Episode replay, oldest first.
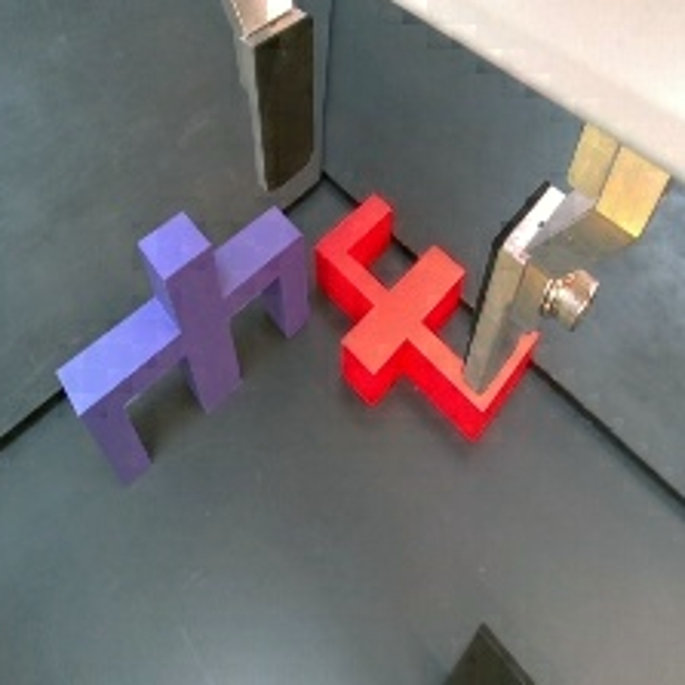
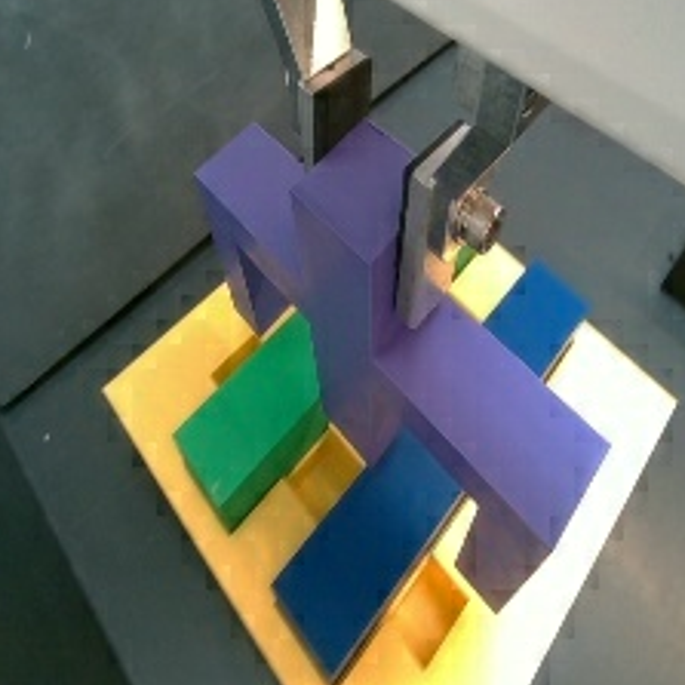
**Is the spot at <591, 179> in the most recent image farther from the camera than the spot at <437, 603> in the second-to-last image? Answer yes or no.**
Yes

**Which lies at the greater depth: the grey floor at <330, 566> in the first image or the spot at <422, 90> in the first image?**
The spot at <422, 90> in the first image

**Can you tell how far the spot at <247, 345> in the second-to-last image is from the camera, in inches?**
14.2 inches

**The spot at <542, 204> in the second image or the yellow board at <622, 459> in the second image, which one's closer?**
The yellow board at <622, 459> in the second image

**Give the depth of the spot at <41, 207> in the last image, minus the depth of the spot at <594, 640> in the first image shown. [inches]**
2.0 inches

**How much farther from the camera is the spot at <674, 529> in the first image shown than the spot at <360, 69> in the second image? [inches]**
6.0 inches

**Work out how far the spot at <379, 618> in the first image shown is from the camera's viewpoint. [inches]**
10.7 inches

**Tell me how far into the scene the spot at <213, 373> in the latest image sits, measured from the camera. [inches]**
10.7 inches

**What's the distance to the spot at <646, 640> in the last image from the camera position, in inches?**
10.4 inches

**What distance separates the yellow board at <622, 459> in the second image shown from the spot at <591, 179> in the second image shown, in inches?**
9.7 inches

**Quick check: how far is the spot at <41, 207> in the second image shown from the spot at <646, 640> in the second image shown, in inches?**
16.5 inches

